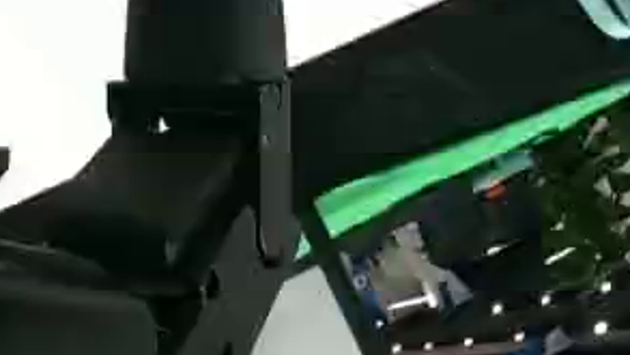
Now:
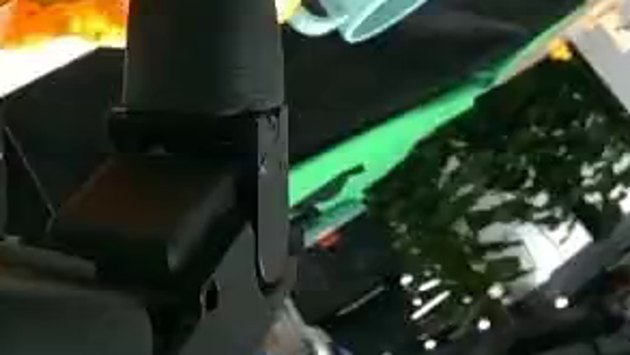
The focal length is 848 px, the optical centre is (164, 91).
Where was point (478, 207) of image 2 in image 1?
[623, 170]
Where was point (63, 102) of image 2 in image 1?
hidden
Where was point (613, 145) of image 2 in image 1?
out of view
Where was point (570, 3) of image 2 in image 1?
out of view
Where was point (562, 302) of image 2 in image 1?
out of view
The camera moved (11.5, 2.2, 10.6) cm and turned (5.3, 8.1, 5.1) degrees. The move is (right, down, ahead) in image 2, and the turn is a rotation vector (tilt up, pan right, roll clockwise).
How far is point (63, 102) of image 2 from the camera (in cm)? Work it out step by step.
Same point in image 1: hidden, so can't triangulate
Estimated depth ≈ 82.9 cm
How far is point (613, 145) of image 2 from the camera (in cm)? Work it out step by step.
Same point in image 1: out of view, so can't triangulate
Estimated depth ≈ 386.8 cm
